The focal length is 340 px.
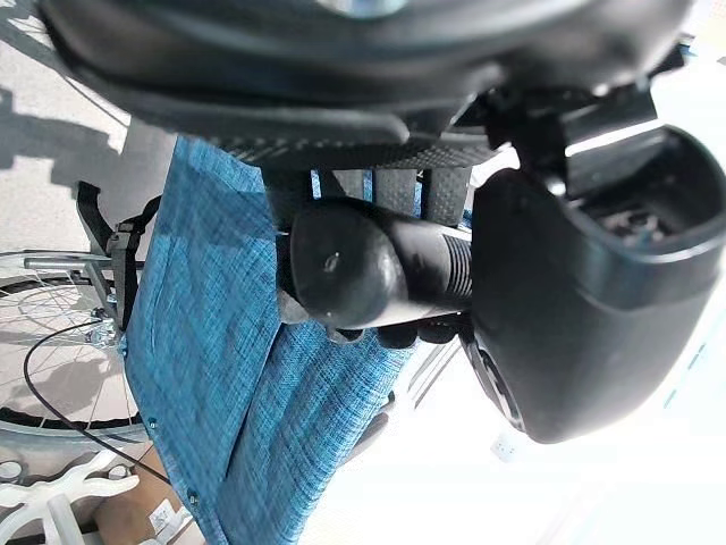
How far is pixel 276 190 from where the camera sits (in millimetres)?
108

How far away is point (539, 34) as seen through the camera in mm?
40

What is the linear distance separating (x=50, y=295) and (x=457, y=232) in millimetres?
915

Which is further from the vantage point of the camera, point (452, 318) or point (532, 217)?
point (452, 318)

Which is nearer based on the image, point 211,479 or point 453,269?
point 453,269

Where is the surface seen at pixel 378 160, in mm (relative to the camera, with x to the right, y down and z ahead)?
(0, -27, 74)

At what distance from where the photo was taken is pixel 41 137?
582 millimetres

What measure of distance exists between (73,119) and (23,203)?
0.568ft

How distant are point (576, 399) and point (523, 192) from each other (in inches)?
1.50

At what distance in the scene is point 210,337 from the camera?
0.323 meters

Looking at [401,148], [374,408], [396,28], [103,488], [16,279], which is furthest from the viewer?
[103,488]

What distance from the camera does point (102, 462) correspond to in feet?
3.300

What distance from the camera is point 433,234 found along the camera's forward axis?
0.102 meters

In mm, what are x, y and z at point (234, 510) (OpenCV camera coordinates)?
(-125, 193, 294)

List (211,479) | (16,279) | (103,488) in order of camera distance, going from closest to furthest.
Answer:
(211,479) → (16,279) → (103,488)

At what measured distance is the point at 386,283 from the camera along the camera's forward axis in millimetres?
86

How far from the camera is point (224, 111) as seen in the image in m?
0.049

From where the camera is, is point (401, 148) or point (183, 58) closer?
point (183, 58)

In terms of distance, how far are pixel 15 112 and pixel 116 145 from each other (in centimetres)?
14.9

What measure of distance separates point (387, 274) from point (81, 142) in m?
0.807

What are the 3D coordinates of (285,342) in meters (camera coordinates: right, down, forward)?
(-0.073, 0.044, 0.264)

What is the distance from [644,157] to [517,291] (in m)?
0.028

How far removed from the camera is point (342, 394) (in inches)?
9.00
